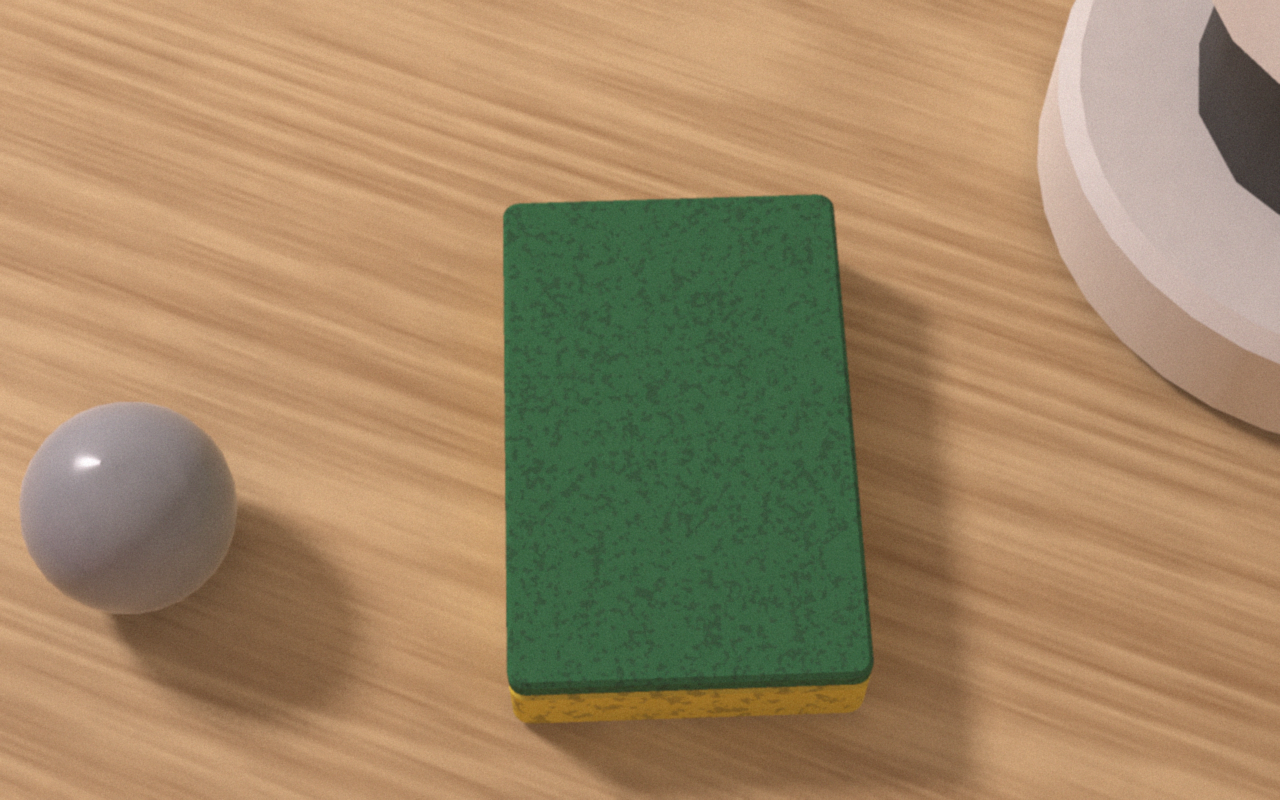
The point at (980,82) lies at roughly 506 mm from the camera.
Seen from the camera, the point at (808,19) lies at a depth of 514 mm.
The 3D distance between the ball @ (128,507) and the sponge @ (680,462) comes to 109 mm.
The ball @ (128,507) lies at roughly 413 mm from the camera.
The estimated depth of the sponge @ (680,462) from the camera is 436 mm.
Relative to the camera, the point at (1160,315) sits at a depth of 452 mm.
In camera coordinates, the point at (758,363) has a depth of 446 mm.
